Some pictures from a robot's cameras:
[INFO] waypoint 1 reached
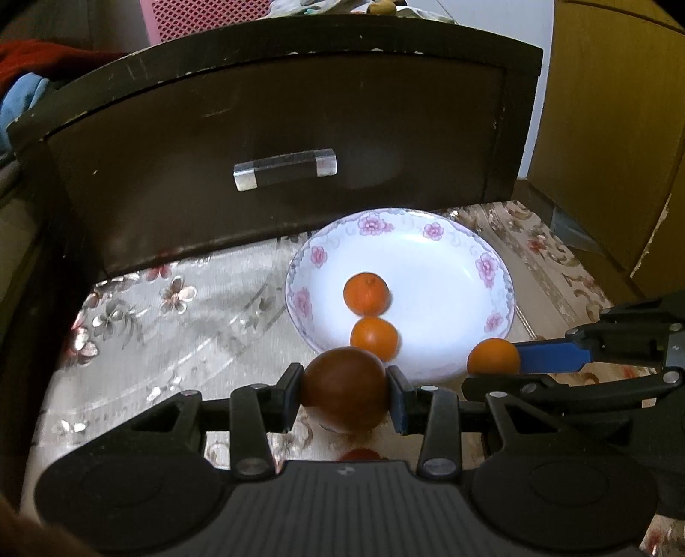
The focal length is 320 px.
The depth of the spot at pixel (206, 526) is 4.2 centimetres.
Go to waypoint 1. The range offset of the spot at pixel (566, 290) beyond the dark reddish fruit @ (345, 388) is 14.2 centimetres.
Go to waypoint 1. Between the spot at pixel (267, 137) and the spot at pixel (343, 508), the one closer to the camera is the spot at pixel (343, 508).
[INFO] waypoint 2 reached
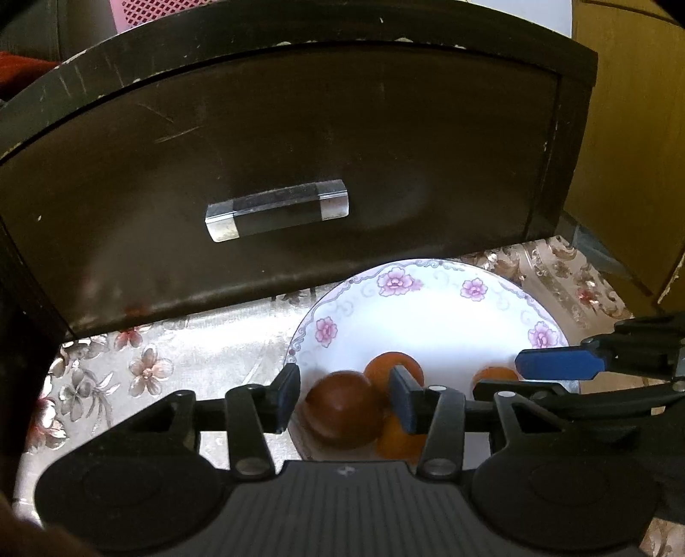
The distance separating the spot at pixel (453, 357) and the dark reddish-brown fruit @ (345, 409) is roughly 9.3 centimetres.
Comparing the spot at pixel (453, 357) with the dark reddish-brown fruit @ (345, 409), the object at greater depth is the spot at pixel (453, 357).
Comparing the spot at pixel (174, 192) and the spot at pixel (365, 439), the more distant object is the spot at pixel (174, 192).
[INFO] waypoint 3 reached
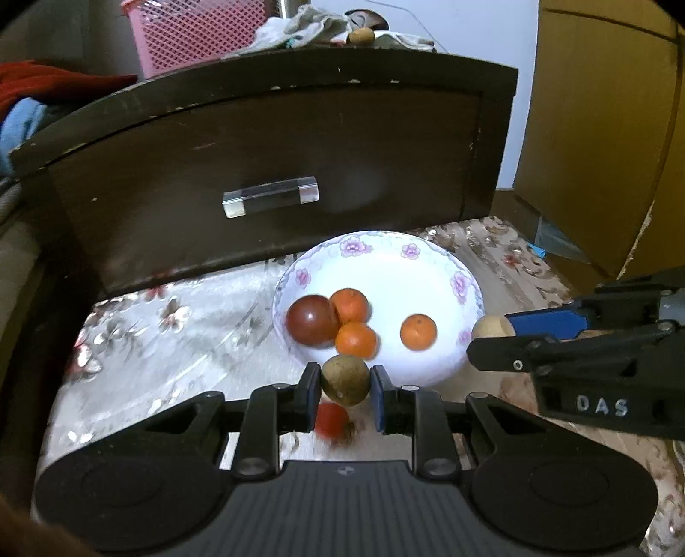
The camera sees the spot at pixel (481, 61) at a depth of 23.0 centimetres.
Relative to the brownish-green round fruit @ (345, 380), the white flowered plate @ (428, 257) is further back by 16.9 centimetres.
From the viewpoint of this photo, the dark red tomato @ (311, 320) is 24.0 centimetres away.
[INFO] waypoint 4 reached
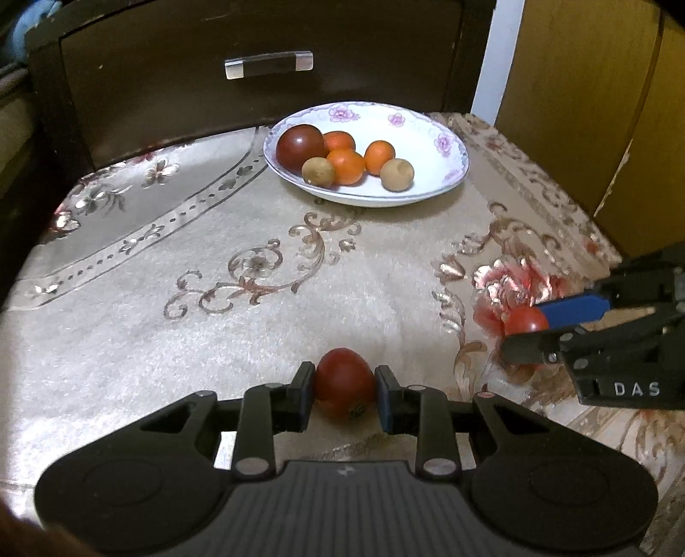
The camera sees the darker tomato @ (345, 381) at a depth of 13.5 centimetres.
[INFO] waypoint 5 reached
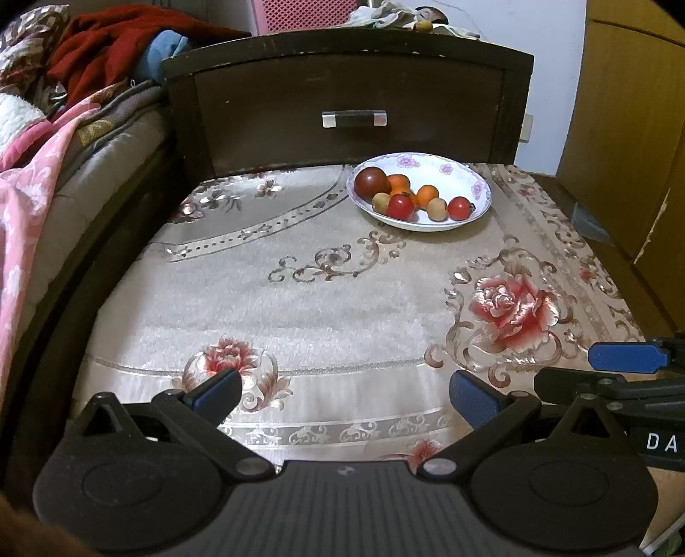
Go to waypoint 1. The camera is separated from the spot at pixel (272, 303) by 27.1 centimetres.
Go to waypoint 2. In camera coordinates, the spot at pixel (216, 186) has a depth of 17.9 centimetres.
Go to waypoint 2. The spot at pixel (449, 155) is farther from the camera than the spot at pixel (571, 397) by 11.0 centimetres.
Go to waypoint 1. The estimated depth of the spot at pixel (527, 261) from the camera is 29.1 centimetres.
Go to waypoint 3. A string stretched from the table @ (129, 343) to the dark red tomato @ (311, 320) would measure 20.2 centimetres.
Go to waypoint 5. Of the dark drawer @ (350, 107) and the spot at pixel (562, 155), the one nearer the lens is the dark drawer @ (350, 107).
